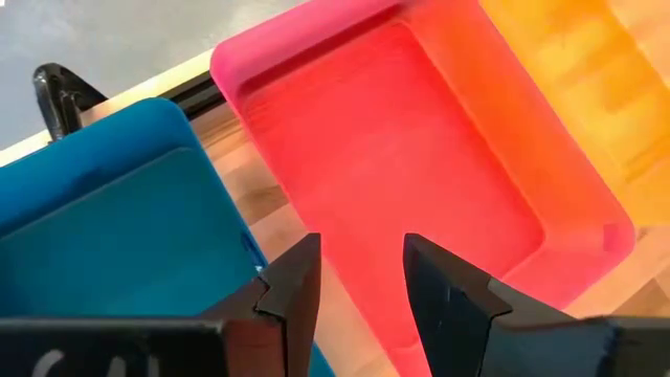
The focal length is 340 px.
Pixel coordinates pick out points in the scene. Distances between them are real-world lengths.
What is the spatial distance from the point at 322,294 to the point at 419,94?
18.5cm

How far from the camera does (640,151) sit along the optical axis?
0.31 metres

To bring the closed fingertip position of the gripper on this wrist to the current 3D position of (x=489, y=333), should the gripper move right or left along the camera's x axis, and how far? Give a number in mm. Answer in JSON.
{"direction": "right", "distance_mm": 17}

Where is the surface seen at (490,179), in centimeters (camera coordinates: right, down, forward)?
(13.1, -1.0, 28.9)

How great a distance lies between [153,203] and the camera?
25.0cm

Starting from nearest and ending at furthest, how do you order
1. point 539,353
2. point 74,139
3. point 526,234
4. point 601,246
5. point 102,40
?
point 539,353 < point 74,139 < point 601,246 < point 526,234 < point 102,40

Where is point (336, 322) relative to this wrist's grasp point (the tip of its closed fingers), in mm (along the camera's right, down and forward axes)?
(-11, 79, 145)

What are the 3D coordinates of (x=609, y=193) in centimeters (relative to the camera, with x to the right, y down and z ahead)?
(18.3, 0.1, 22.5)

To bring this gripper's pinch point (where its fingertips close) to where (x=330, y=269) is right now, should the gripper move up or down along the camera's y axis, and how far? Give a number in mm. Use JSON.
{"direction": "down", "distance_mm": 41}

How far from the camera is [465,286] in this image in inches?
2.78

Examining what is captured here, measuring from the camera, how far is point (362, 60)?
29.0 cm

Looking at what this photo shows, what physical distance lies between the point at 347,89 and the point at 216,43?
107.4 cm

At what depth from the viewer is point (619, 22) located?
1.094 feet

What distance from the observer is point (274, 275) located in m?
0.07

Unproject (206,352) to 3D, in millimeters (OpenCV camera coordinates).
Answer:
(-14, 17, 36)

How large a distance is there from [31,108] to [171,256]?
1.22 meters

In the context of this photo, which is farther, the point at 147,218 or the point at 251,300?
the point at 147,218

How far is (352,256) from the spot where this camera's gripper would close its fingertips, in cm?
15.7

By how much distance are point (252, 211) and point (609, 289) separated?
307 millimetres

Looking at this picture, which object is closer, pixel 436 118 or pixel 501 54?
pixel 501 54

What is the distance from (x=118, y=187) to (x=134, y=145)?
0.04 metres

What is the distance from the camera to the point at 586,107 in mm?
312

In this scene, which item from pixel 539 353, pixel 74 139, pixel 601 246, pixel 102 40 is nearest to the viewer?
pixel 539 353

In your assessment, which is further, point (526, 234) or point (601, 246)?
point (526, 234)

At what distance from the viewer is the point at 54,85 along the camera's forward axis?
0.23 meters

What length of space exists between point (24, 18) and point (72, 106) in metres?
1.32

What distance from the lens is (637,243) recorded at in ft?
0.98
